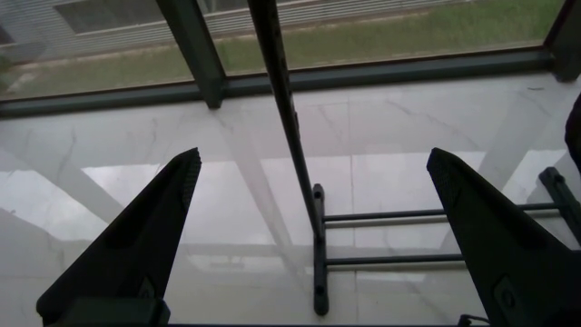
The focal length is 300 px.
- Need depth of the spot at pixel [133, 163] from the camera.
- 1.34 m
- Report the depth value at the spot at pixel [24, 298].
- 1.03 m
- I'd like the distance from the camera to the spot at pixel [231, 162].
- 1.25 m
